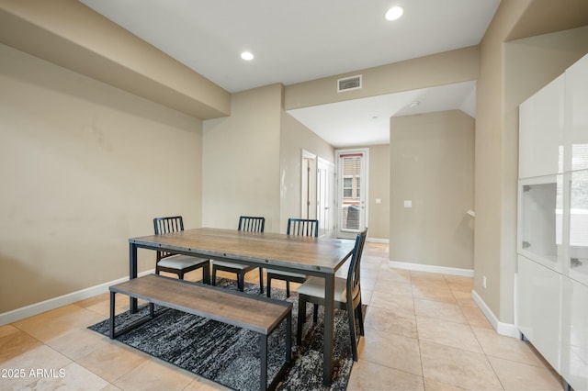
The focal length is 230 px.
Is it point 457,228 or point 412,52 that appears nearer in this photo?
point 412,52

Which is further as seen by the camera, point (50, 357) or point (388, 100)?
point (388, 100)

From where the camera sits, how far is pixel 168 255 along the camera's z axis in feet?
9.70

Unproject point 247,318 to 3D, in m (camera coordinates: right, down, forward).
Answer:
(-0.31, 0.83, 1.53)

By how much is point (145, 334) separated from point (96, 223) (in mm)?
1698

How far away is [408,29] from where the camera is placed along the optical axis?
8.21 ft

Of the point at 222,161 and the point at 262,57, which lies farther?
the point at 222,161

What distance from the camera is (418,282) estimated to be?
11.3 feet

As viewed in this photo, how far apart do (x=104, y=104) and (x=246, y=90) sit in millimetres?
2037

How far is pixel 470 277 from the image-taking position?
3.60m

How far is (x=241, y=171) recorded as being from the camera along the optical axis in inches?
161

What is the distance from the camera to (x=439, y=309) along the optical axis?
2.61m

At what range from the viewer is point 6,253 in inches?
88.5

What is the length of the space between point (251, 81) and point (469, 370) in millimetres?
4211

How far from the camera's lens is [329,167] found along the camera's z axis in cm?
639

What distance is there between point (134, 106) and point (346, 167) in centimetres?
520

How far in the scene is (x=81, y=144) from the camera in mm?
2758

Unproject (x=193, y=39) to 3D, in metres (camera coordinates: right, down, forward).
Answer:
(-1.20, -1.86, 2.73)

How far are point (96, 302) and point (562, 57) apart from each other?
532cm

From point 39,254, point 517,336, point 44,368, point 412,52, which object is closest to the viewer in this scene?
point 44,368

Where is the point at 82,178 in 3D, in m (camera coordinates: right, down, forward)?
(-2.56, -0.21, 2.78)

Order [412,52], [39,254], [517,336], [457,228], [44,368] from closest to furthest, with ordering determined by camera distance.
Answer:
1. [44,368]
2. [517,336]
3. [39,254]
4. [412,52]
5. [457,228]

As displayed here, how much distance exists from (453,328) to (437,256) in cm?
184
